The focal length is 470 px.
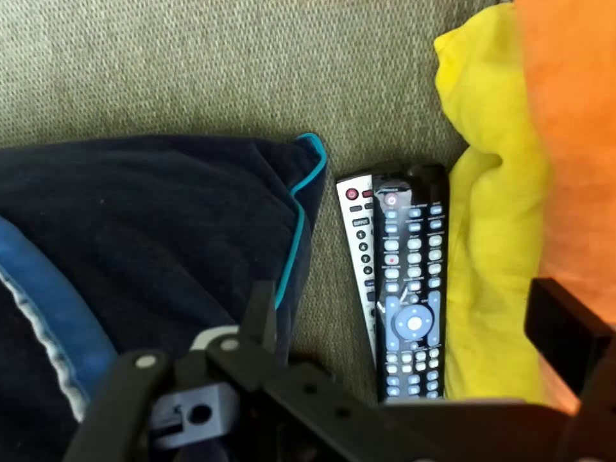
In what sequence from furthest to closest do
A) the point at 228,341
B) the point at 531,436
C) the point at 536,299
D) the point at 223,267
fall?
the point at 223,267 → the point at 536,299 → the point at 228,341 → the point at 531,436

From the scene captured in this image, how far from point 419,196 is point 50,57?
24.7cm

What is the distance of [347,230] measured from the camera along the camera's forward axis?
0.325 meters

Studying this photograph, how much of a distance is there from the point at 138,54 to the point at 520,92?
0.736 ft

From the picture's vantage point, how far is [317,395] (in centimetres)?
8.9

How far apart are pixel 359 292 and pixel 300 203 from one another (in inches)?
3.93

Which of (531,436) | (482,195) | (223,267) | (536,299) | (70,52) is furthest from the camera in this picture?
(70,52)

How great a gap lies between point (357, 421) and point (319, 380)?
14mm

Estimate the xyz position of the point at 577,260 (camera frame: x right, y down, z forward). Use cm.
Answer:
(10.0, 1.1, 17.3)

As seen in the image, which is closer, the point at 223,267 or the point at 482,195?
the point at 223,267

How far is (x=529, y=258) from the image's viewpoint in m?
0.249

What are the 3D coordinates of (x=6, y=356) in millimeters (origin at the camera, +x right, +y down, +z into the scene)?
(-91, 38, 144)

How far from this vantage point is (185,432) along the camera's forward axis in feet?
0.376

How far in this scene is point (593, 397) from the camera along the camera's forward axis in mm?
86

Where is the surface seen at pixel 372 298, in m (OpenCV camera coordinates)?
(0.047, 0.049, 0.339)

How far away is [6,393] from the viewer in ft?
0.448

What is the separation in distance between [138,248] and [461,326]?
8.64 inches

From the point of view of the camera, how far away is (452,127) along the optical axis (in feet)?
1.004

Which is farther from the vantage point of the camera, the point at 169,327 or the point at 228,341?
the point at 169,327

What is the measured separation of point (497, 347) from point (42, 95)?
0.331m

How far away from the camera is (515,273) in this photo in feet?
0.847

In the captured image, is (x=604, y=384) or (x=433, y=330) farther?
(x=433, y=330)

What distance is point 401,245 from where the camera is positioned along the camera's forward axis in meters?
0.293
